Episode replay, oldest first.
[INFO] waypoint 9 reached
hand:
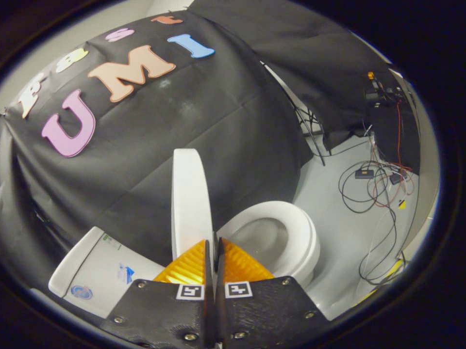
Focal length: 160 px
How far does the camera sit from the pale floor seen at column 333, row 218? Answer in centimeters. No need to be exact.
66

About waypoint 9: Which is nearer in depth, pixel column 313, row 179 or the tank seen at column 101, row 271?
tank seen at column 101, row 271

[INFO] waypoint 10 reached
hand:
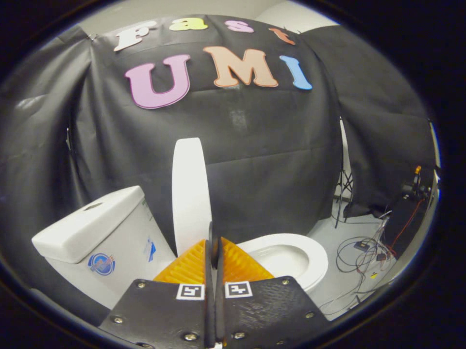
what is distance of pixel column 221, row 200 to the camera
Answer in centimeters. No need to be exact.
73

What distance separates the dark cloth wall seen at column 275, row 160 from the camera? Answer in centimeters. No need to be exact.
77

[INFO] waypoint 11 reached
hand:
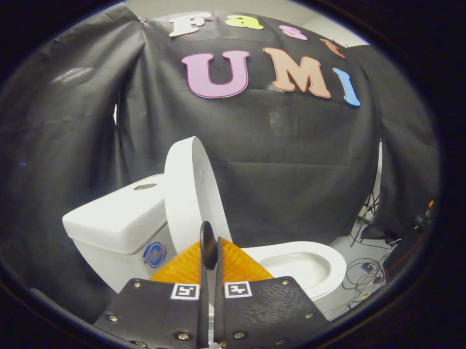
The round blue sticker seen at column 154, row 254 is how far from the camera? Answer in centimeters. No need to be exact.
15

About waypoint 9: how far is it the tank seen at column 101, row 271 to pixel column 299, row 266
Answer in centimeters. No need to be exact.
43

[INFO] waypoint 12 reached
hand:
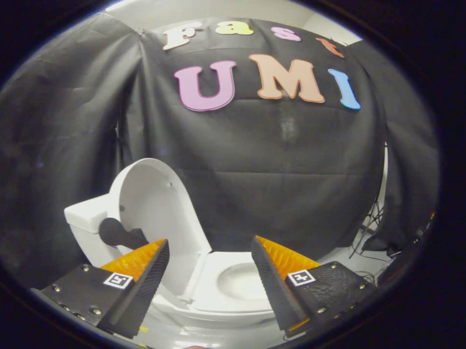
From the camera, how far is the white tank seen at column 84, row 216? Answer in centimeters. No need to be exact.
16

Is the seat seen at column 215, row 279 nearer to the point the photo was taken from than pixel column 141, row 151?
yes

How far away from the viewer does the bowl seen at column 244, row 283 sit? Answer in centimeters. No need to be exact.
40

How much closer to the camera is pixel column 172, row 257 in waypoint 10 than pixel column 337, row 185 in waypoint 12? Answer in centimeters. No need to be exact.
29

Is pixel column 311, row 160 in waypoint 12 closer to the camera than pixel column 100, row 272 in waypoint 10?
no

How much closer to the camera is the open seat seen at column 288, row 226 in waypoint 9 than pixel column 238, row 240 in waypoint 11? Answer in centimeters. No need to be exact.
45

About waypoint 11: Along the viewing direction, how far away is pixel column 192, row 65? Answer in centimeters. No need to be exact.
60

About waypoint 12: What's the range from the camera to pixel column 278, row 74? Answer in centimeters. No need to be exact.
63

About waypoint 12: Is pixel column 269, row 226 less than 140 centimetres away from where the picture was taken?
yes

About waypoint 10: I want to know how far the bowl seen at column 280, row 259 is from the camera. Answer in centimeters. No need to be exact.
43

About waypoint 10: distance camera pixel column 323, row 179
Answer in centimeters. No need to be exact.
89

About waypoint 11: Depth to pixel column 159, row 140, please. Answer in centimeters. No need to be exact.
65

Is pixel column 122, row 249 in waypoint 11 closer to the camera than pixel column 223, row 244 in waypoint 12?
yes

